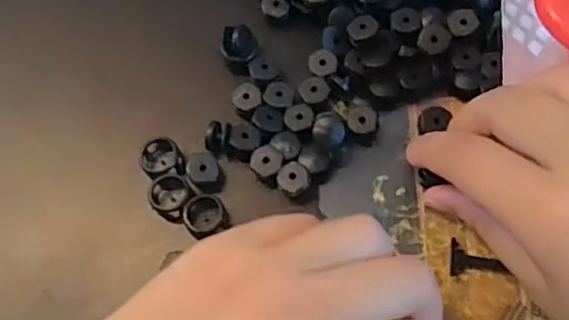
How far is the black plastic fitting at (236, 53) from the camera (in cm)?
27.1
